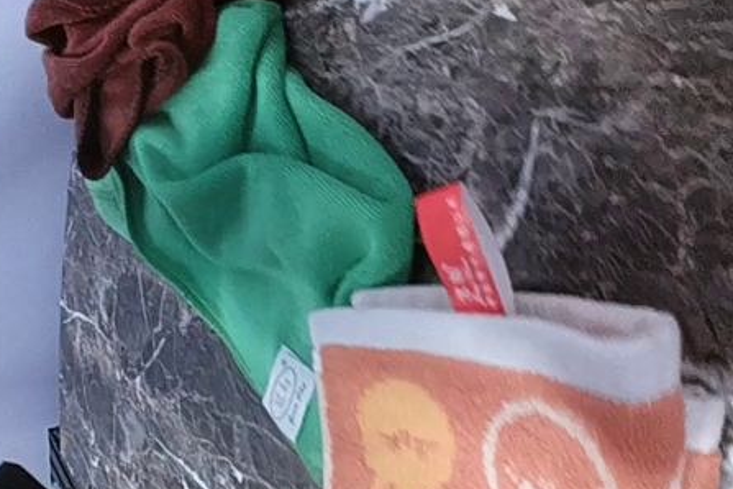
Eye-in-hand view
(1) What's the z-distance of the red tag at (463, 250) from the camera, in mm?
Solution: About 138 millimeters
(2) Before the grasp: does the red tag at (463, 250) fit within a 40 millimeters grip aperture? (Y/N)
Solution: Y
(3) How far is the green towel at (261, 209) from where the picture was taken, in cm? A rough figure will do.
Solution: About 22 centimeters
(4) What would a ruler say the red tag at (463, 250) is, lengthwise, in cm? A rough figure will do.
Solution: About 4 centimeters
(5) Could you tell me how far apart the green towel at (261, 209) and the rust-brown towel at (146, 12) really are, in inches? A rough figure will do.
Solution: About 4 inches
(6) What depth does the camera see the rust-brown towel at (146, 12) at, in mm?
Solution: About 216 millimeters
